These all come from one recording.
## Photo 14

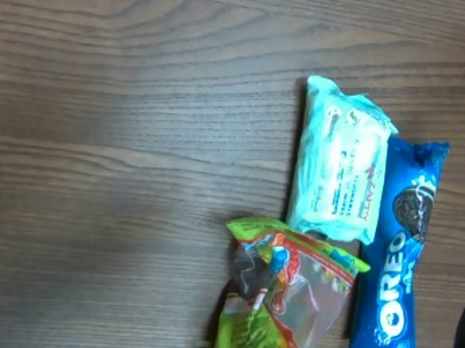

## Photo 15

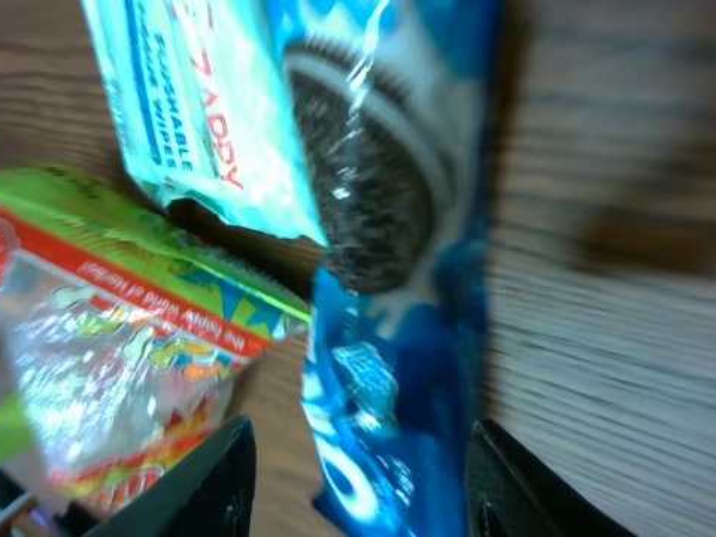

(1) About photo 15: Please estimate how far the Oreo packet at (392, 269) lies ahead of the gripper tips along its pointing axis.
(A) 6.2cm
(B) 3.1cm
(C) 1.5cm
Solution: C
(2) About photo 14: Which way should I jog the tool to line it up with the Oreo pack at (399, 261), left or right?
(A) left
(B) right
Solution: B
